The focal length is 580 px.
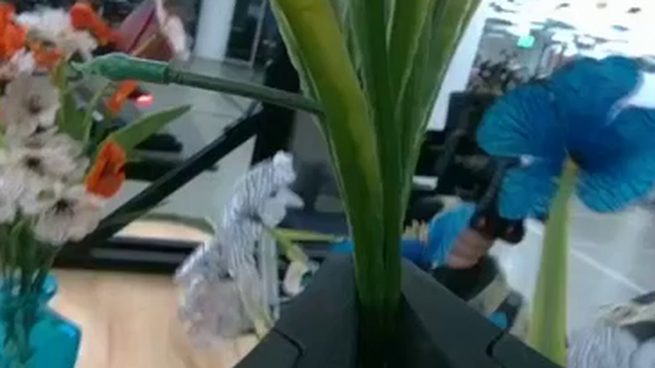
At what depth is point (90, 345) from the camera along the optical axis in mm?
627

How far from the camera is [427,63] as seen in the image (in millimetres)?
93

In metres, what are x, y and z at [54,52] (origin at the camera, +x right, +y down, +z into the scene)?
(-0.144, -0.069, 0.303)

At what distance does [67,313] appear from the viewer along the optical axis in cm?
67.3

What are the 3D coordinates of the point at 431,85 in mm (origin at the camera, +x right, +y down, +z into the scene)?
(17, -16, 94)

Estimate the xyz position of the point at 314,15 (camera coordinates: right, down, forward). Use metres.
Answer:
(-0.002, -0.023, 0.079)

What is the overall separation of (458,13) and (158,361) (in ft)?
2.031

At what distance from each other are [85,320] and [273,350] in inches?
26.71

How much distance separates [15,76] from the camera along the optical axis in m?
0.297

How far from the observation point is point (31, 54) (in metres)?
0.300

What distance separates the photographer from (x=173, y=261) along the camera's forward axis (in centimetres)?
83.5

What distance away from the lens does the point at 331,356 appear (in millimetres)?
68

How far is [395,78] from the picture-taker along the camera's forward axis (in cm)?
9.0

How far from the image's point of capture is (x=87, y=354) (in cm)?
61.2
